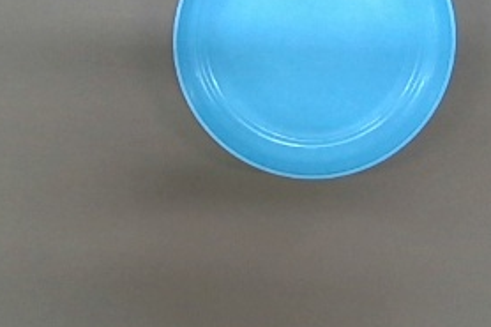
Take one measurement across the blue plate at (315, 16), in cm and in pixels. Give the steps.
Real size ≈ 19.6 cm
Opposite edges: (173, 39), (454, 39)
Size in the image = 454 − 173 = 281 px
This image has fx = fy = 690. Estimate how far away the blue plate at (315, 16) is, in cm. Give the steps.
Depth = focal length × real size / size in the image = 690 × 19.6 / 281 = 48.1 cm
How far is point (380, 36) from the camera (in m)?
0.496
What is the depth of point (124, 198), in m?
0.541
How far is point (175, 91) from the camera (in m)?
0.515
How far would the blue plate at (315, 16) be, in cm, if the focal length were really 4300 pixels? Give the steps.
Depth = focal length × real size / size in the image = 4300 × 19.6 / 281 = 299.9 cm
